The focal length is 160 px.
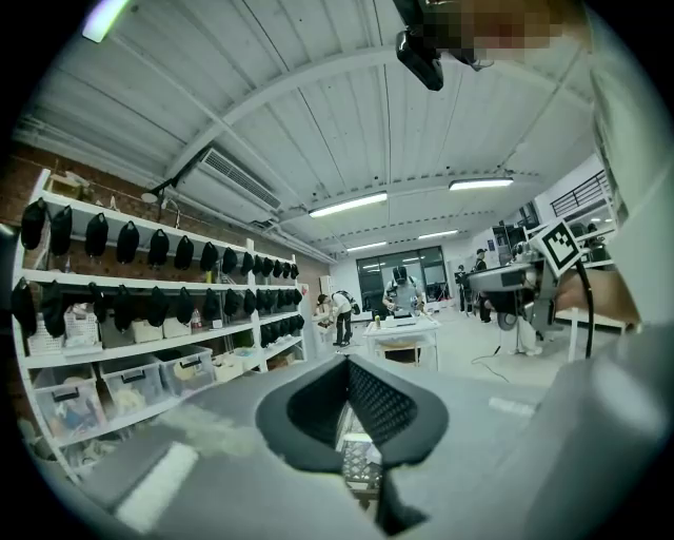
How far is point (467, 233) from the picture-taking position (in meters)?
4.232

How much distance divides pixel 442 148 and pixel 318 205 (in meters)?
2.012

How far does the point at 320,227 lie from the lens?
3.565 metres

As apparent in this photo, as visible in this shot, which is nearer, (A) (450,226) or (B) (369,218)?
(B) (369,218)

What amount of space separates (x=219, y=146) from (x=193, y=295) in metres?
1.627

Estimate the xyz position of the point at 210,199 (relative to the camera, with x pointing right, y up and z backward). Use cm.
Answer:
(-157.5, 91.9, -150.1)

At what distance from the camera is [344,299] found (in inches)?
134.87

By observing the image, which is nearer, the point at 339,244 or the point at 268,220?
the point at 268,220

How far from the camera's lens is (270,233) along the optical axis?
8.717ft

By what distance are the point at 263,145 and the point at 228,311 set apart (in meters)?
1.714

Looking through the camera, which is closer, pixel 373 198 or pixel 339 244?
pixel 373 198

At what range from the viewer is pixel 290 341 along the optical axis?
220.9 centimetres

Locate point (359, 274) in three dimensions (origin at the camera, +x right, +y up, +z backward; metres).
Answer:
(0.576, 0.027, -4.720)

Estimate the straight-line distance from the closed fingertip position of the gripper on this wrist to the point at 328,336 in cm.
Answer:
369.0

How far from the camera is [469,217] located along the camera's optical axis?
345.2 centimetres

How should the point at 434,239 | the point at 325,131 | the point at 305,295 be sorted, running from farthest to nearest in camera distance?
the point at 434,239 > the point at 305,295 > the point at 325,131

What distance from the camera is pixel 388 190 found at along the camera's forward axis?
86.74 inches

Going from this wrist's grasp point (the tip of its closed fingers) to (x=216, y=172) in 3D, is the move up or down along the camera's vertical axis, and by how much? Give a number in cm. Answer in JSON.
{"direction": "up", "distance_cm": 108.8}

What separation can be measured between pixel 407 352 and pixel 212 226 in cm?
286.4

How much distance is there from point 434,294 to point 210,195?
5697 mm

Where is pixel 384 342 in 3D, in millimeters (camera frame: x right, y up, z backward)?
(472, -706, -1584)

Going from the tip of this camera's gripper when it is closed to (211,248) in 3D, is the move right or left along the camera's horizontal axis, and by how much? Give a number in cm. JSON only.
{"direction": "left", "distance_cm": 112.2}

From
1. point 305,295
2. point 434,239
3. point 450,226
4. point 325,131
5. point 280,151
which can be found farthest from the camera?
point 434,239

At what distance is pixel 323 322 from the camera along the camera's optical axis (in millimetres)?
3563

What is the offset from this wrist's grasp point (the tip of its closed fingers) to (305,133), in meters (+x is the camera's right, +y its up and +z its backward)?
(-0.352, 1.478, -1.151)

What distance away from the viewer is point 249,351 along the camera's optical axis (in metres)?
1.413

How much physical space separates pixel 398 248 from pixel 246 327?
432.0 cm
